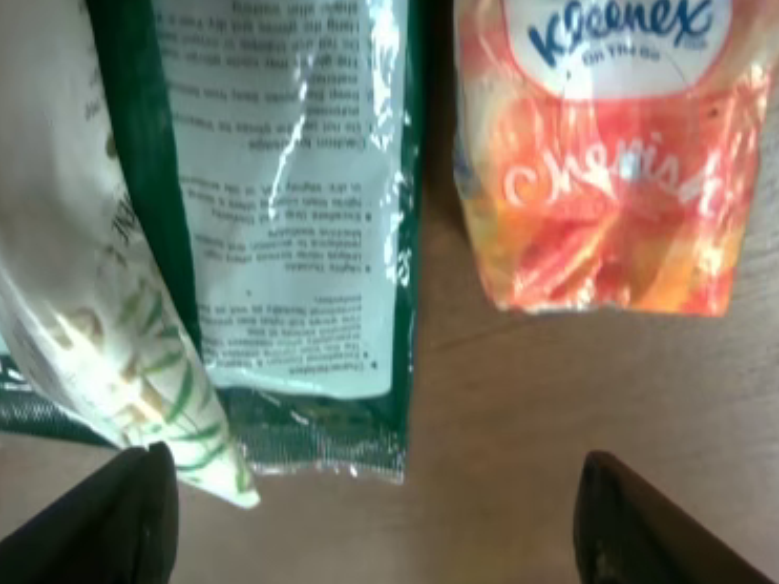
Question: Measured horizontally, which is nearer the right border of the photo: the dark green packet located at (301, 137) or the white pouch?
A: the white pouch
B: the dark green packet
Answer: B

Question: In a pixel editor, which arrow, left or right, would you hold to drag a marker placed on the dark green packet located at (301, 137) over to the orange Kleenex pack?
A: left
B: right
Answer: B

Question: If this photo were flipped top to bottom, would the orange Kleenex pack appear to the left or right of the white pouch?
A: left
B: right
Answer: B

